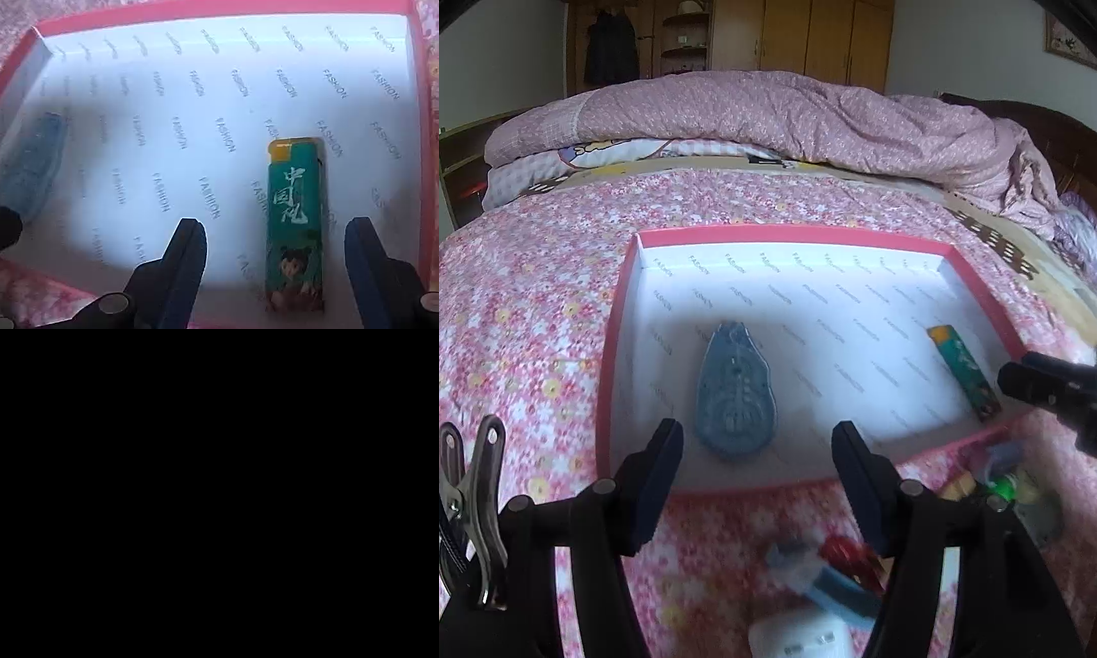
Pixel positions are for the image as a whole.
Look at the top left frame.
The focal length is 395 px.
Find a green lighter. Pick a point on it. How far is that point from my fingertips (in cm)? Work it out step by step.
Where the fingertips would meet: pixel (280, 235), depth ≈ 12.9 cm
Green lighter: pixel (295, 223), depth ≈ 15.9 cm
Ahead = object depth − fingertip depth = 15.9 − 12.9 = 3.0 cm
Right of the fingertips ≈ 0.6 cm
Down from the fingertips ≈ 0.3 cm
Straight-line distance = √(ahead² + right² + down²) = √(3.0² + 0.6² + 0.3²) = 3.1 cm
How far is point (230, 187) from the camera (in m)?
0.186
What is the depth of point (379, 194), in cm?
17.0
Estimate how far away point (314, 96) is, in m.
0.209
